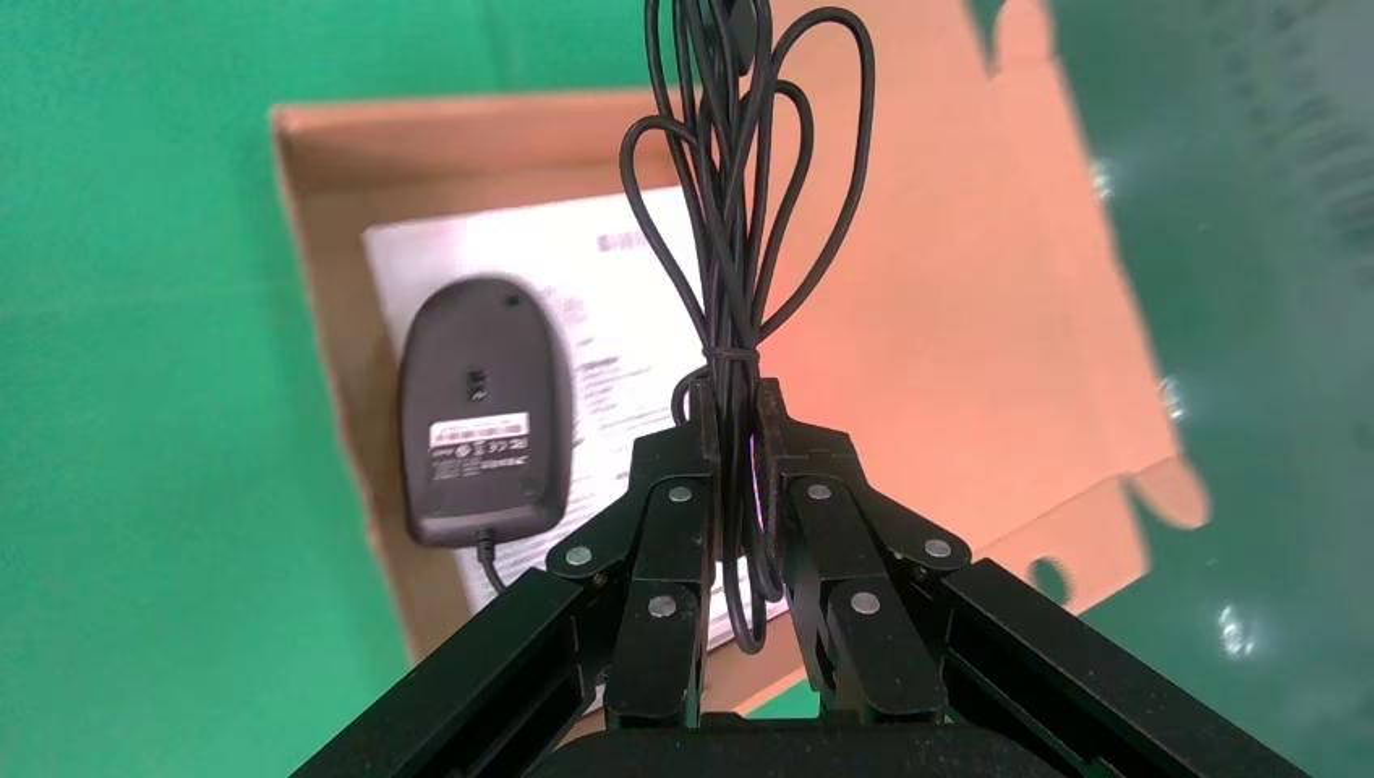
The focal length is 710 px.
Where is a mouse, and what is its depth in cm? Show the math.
Position in the image: (483, 407)
Edges: (485, 276), (485, 571)
Span in pixels = 571 - 276 = 295 px
True span: about 10.9 cm
Distance from the camera = focal length * true span / span in pixels = 710 * 10.9 / 295 = 26.2 cm
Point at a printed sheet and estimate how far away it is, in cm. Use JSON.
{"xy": [632, 307], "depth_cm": 32.1}
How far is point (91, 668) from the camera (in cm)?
21.6
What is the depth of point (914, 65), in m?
0.358
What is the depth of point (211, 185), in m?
0.258
